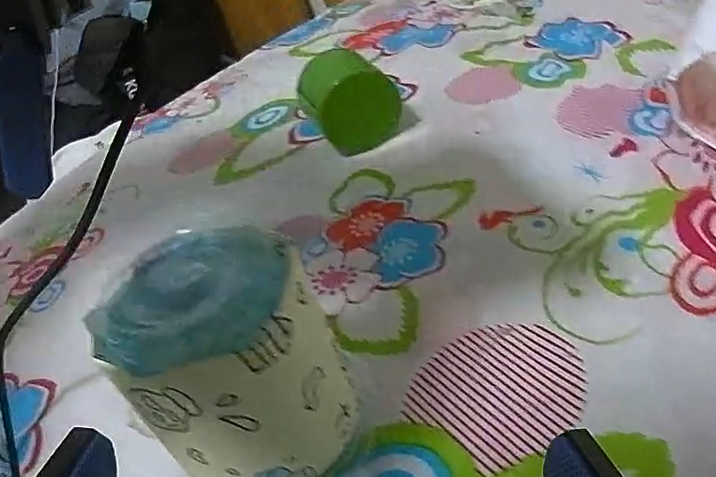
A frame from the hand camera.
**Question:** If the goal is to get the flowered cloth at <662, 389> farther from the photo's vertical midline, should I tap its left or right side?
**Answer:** left

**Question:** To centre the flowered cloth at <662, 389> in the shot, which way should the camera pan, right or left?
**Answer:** right

